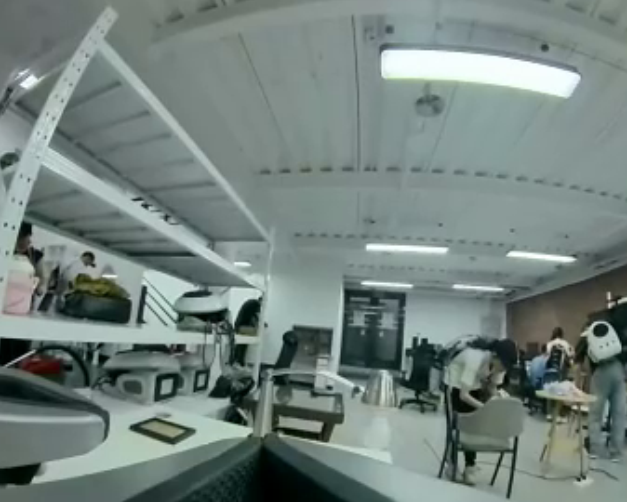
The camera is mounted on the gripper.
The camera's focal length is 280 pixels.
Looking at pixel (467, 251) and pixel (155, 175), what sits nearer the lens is pixel (155, 175).
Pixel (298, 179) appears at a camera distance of 313 centimeters.
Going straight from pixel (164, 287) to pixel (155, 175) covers 387 centimeters.
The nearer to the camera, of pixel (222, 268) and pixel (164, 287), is pixel (222, 268).
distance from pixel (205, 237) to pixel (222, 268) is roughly 91 centimeters
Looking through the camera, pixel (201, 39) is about 141 centimeters away.
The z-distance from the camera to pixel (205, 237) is 234 centimeters.
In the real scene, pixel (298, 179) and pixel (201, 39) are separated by 184 centimeters, point to point.
